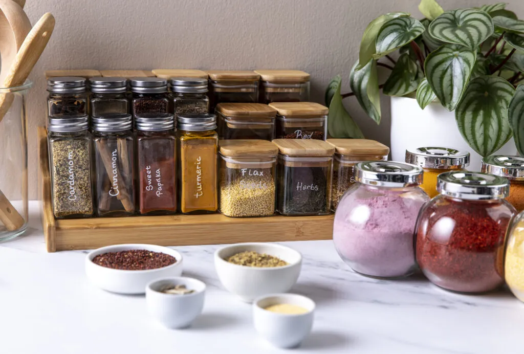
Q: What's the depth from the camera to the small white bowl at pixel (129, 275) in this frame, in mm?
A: Approximately 832 mm.
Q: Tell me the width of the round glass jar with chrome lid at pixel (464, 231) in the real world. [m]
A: Approximately 0.113 m.
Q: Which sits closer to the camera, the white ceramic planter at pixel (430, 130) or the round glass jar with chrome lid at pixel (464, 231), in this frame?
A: The round glass jar with chrome lid.
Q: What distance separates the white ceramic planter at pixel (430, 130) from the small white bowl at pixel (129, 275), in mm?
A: Approximately 438 mm.
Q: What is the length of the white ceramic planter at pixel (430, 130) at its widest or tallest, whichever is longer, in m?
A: Approximately 0.156 m.
